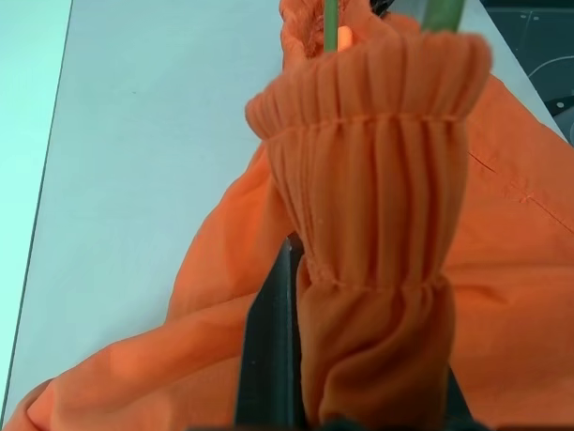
I want the one farther from the camera, the spot at pixel column 37, row 366 or the spot at pixel column 59, row 239.
a) the spot at pixel column 37, row 366
b) the spot at pixel column 59, row 239
-> b) the spot at pixel column 59, row 239
Report the depth value at the spot at pixel column 110, row 315.
a) 23.5 cm
b) 13.6 cm
c) 4.6 cm
d) 7.9 cm
-> a) 23.5 cm
I'm trying to tell which is farther from the camera, the spot at pixel column 164, row 62 or the spot at pixel column 440, row 171.
a) the spot at pixel column 164, row 62
b) the spot at pixel column 440, row 171
-> a) the spot at pixel column 164, row 62
Is the camera closer to the spot at pixel column 81, row 167 than to the spot at pixel column 301, row 303?
a) No
b) Yes
-> a) No
how far between the spot at pixel column 440, row 171 and the spot at pixel column 301, row 303
a) 8.6 cm
b) 5.6 cm
c) 2.3 cm
d) 3.6 cm
-> d) 3.6 cm
Estimate, in the real 3D scene, the distance from the spot at pixel column 81, row 167 to the spot at pixel column 110, row 315.
a) 12.5 cm
b) 22.6 cm
-> a) 12.5 cm
